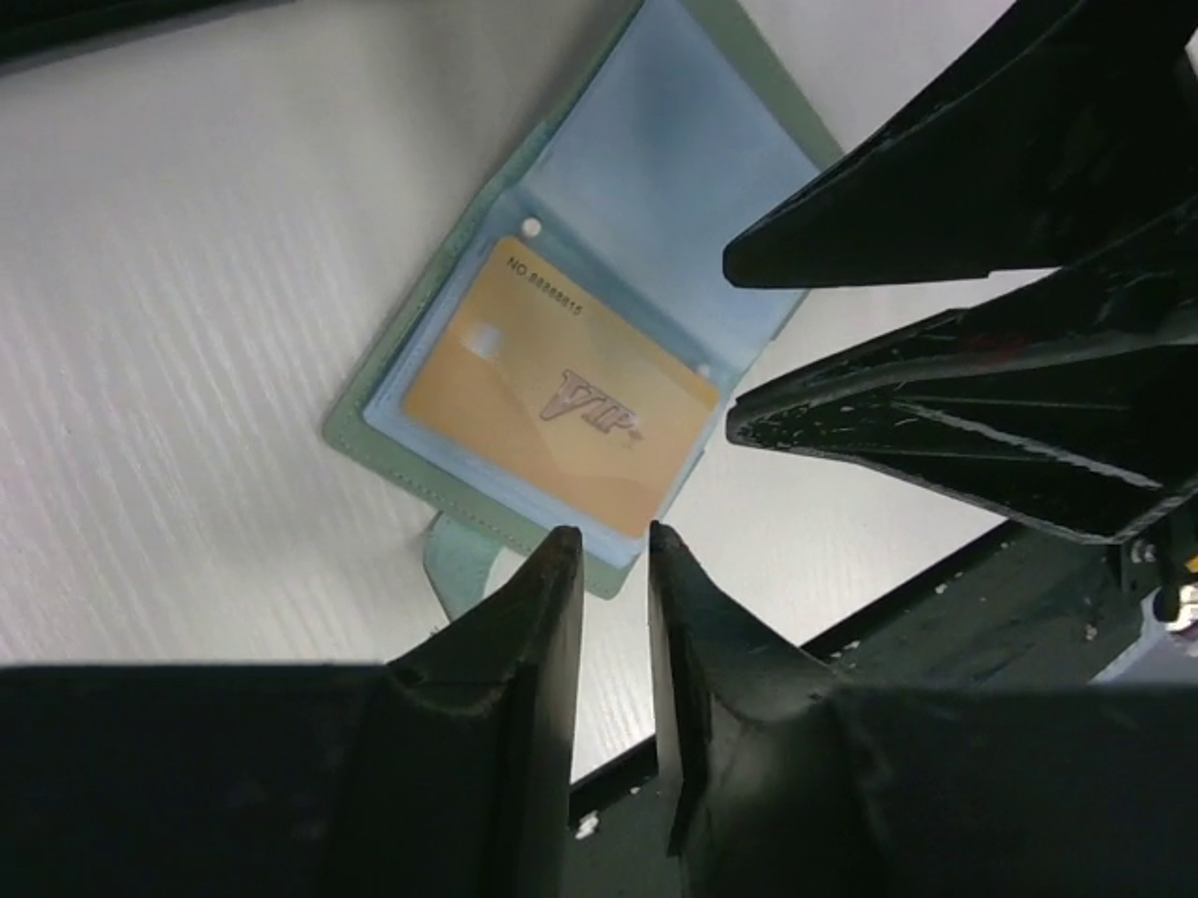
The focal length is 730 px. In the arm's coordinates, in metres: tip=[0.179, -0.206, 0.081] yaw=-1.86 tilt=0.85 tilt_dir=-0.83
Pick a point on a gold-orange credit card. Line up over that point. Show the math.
Gold-orange credit card: pixel (562, 403)
Spot straight below the gripper: (495, 483)
Gap right in the picture ≈ 0.019 m
Gap up in the picture ≈ 0.021 m
Picture right, in the arm's axes = (cos(yaw), sin(yaw)) = (cos(-1.86), sin(-1.86)) = (-0.285, -0.958)
Picture up, in the arm's axes = (-sin(yaw), cos(yaw)) = (0.958, -0.285)
Move = gap right × picture right + gap up × picture up = 0.019 × (-0.285, -0.958) + 0.021 × (0.958, -0.285) = (0.015, -0.024) m
New position = tip + move = (0.179, -0.206) + (0.015, -0.024) = (0.194, -0.230) m
Distance to move = √(0.015² + (-0.024)²) = 0.028 m
Already lined up (within 0.02 m)? 0.028 ≥ 0.02, so no
